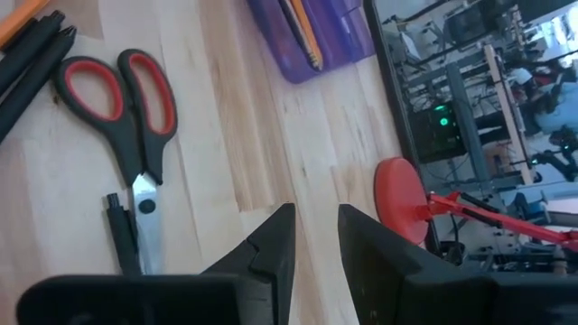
Operator: Which of the orange pencil located at (16, 14) or the scissors located at (137, 141) has the larger y coordinate if y increases downward in the image?
Robot: the scissors
Operator: If this photo were placed immediately to the left of another photo, would the scissors located at (137, 141) be closer to the join than to this photo's outer edge?
Robot: no
Operator: If a finger tracing straight across the picture must touch the scissors located at (137, 141) before the black pen located at (21, 96), does it start from the right or left?
Robot: right
Operator: Should someone behind the camera, looking the same way, grab the orange pencil located at (16, 14) with their left or right hand to avoid reaching across their body?
Robot: left
